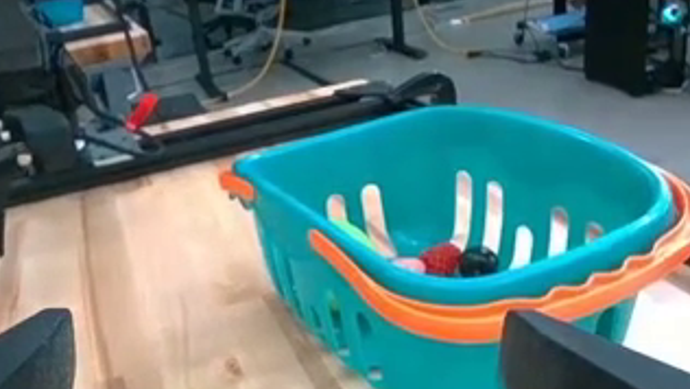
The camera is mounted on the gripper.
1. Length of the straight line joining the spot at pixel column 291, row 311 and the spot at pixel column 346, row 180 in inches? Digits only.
3.6
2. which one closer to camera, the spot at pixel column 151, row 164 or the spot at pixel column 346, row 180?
spot at pixel column 346, row 180
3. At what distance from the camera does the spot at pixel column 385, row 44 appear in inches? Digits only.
204.6
